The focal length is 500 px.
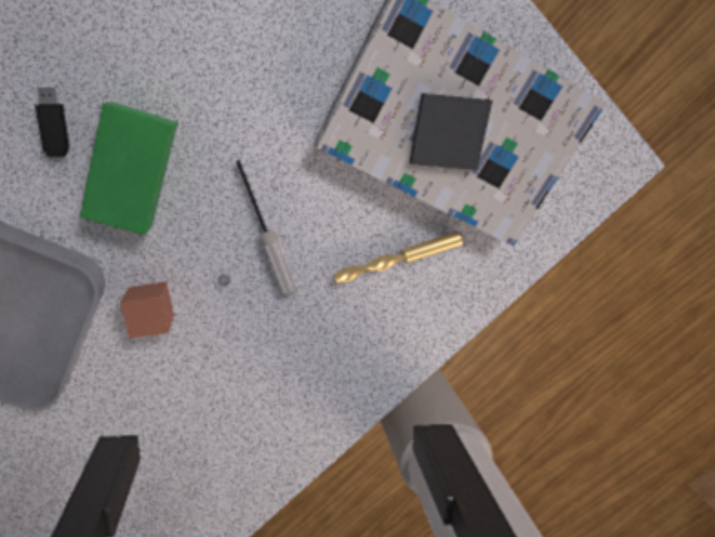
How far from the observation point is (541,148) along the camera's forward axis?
1.366 ft

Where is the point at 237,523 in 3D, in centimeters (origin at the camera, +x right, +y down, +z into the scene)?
(-12.8, 26.5, 51.9)

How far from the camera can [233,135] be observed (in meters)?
0.387

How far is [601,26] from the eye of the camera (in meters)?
1.135

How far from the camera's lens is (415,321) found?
0.478 meters

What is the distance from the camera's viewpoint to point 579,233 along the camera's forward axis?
48.1cm

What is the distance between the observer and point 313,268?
440 mm

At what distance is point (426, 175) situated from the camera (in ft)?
1.326

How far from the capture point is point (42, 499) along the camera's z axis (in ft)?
1.522

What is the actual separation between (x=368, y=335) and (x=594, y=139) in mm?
249

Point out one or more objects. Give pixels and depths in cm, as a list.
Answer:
- cube [148, 310]: 38.7 cm
- plug [51, 124]: 34.4 cm
- block [128, 168]: 34.7 cm
- tile [450, 131]: 38.9 cm
- book [468, 68]: 38.3 cm
- screwdriver [271, 248]: 41.0 cm

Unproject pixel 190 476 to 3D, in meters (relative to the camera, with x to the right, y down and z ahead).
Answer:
(-0.169, 0.207, 0.488)
